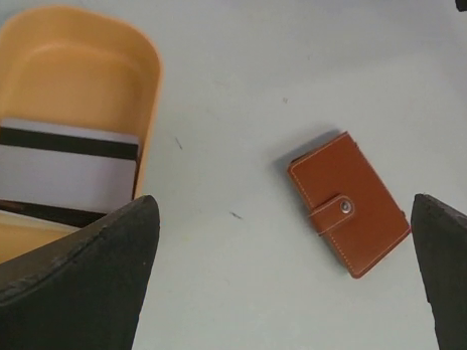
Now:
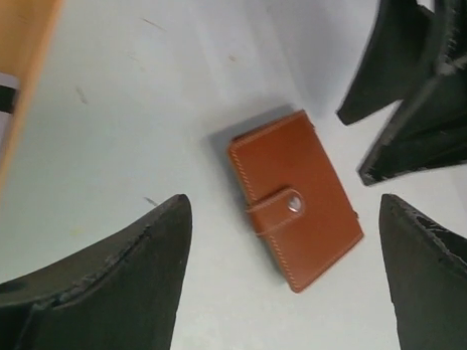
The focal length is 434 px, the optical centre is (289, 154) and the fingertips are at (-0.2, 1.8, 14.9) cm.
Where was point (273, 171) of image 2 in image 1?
[326, 182]
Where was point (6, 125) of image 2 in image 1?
[135, 168]
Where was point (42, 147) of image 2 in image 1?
[157, 182]
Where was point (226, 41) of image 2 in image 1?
[279, 88]
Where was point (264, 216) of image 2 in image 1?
[322, 218]
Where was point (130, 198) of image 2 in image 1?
[221, 213]
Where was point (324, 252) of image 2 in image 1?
[377, 245]
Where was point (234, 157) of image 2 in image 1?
[293, 175]
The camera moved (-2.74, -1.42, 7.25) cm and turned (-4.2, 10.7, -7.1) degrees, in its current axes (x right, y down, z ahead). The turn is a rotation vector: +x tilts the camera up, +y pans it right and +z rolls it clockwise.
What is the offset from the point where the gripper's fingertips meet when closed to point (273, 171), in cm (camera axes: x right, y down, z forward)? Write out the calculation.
Match in image 1: (326, 182)
Lens distortion: small
Without the rotation = (326, 182) rotated by (4.2, -10.7, 7.1) degrees = (243, 149)
Parallax in x = 243 - 273 = -30 px
Pixels from centre = 243 - 289 = -46 px
Depth = (focal length × move right - pixels from centre × move ahead) / parallax = (434 × (-2.74) - (-46) × 7.25) / (-30) = (-1189.16 - (-333.5)) / (-30) = -855.66 / (-30) = 28.5 cm
Right of the camera = (x - centre x) × depth / focal length = (273 - 289) × 28.5 / 434 = -1.1 cm
Down from the camera = (y - centre y) × depth / focal length = (171 - 154) × 28.5 / 434 = 1.1 cm
From the fingertips = (right, down, depth) - fingertips = (-1.1, 1.1, 28.5) - (-0.2, 1.8, 14.9) = (-0.9, -0.7, 13.6) cm
Between the fingers? no
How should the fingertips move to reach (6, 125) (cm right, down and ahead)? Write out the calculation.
Match in image 1: (135, 168)
Lens distortion: small
Without the rotation = (135, 168) rotated by (4.2, -10.7, 7.1) degrees = (37, 110)
Parallax in x = 37 - 6 = 31 px
Pixels from centre = 37 - 289 = -252 px
Depth = (focal length × move right - pixels from centre × move ahead) / parallax = (434 × (-2.74) - (-252) × 7.25) / 31 = (-1189.16 - (-1827)) / 31 = 637.84 / 31 = 20.6 cm
Right of the camera ≈ -13.6 cm
Down from the camera ≈ -1.4 cm
From the fingertips = (right, down, depth) - fingertips = (-13.6, -1.4, 20.6) - (-0.2, 1.8, 14.9) = (-13.4, -3.2, 5.7) cm
Between the fingers? no
